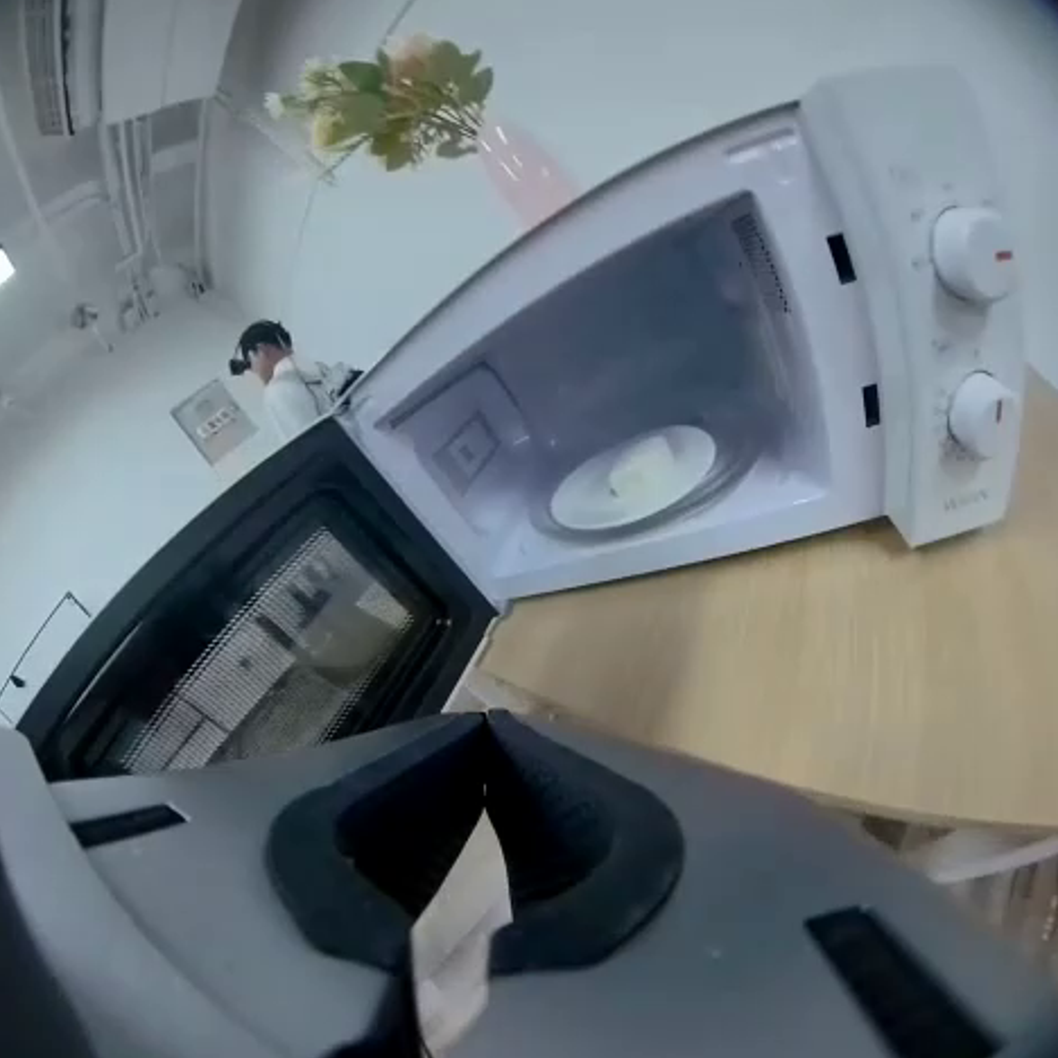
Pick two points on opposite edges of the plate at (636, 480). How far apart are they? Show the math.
Physical size ≈ 14.9 cm
Opposite edges: (555, 517), (716, 445)
Size in the image = √((716 − 555)² + (517 − 445)²) = 176 px
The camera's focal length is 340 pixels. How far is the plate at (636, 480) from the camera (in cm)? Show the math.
Depth = focal length × physical size / size in the image = 340 × 14.9 / 176 = 28.8 cm
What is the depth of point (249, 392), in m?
2.35
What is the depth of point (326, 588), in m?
0.24
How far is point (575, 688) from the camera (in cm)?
23.9
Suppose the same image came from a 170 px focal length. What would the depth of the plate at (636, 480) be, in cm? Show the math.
Depth = focal length × physical size / size in the image = 170 × 14.9 / 176 = 14.4 cm
